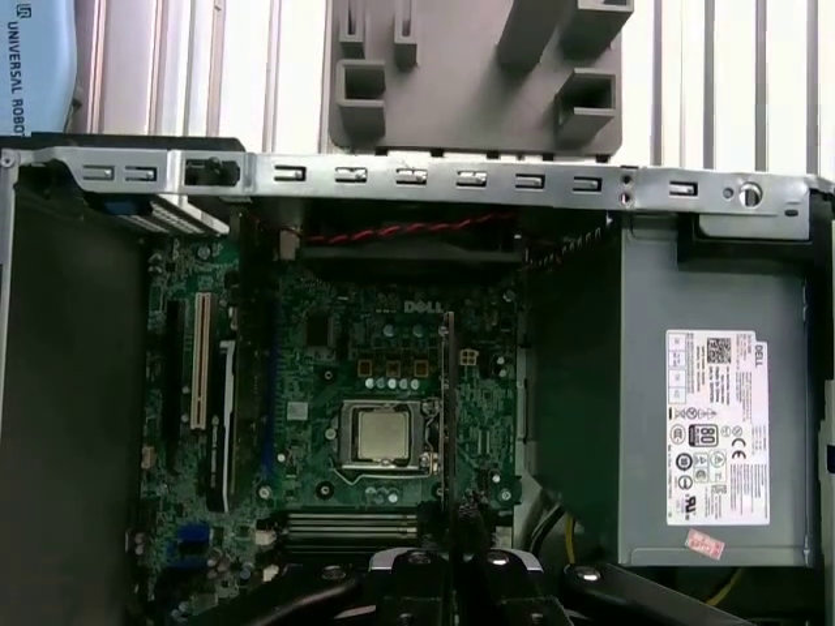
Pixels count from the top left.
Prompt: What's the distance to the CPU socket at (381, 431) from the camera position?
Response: Around 33 cm.

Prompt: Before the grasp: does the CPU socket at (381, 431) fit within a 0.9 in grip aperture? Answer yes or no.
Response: No.

